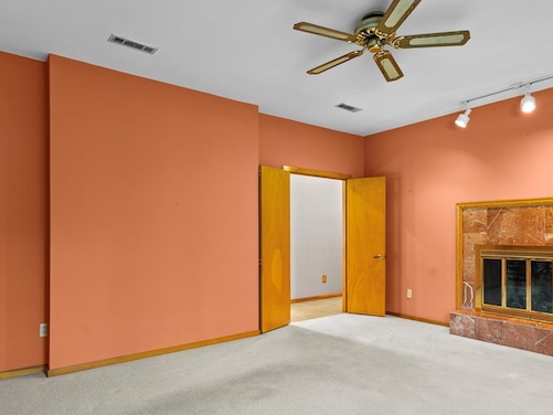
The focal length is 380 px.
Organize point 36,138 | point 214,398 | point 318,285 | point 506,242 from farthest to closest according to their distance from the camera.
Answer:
point 318,285, point 506,242, point 36,138, point 214,398

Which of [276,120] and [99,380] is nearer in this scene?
[99,380]

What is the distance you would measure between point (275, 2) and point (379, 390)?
115 inches

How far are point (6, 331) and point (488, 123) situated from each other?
5.38 meters

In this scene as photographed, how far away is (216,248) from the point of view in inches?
169

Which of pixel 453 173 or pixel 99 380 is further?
pixel 453 173

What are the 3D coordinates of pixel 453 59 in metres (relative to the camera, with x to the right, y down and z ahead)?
(1.58, -1.32, 3.39)

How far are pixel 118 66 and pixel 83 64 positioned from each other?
0.29 meters

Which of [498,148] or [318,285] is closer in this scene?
[498,148]

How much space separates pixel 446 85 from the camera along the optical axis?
3992 mm

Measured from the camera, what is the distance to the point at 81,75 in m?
3.61

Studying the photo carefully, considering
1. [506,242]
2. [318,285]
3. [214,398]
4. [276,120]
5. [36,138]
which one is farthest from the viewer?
[318,285]

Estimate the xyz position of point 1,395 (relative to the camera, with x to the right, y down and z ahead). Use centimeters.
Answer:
(-206, 142, 293)

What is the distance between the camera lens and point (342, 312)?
5.71 metres

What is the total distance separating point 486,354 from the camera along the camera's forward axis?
11.9 ft

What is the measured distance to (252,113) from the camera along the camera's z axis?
4642 mm

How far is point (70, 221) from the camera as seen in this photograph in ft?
11.4

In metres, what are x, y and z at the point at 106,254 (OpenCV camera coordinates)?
(-1.57, 0.44, 3.62)

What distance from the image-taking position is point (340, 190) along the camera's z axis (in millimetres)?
7504

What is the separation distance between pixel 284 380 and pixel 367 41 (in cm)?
273

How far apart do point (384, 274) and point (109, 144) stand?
388 centimetres

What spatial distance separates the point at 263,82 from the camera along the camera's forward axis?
3993mm

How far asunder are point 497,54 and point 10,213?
441cm
